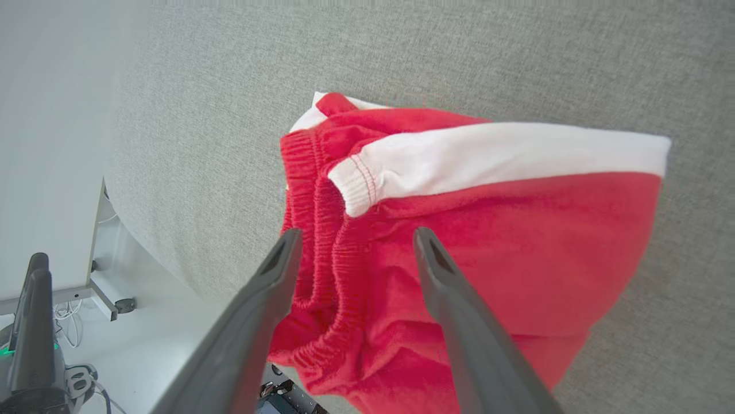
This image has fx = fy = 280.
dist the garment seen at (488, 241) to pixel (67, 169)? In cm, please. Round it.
110 cm

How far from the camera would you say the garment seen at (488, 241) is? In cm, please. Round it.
11 cm

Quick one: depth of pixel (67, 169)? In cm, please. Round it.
75 cm

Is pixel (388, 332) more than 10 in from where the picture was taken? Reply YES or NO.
NO

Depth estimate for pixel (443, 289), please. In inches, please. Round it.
3 in

